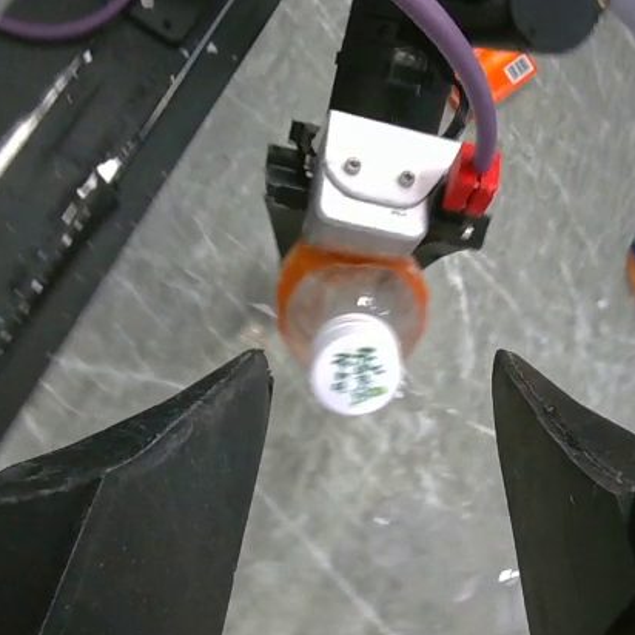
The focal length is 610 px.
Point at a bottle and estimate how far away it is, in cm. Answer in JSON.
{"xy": [352, 310], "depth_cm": 21.8}
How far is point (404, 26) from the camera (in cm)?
26.5
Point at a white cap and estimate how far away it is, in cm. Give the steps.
Pixel: (355, 372)
Edge pixels: (356, 315), (356, 415)
Size in pixels = 415 - 315 = 100 px
Physical size ≈ 3.3 cm
Depth = focal length · physical size / size in pixels = 610 · 3.3 / 100 = 20.1 cm
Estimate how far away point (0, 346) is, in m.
0.412
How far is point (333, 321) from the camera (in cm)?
20.8
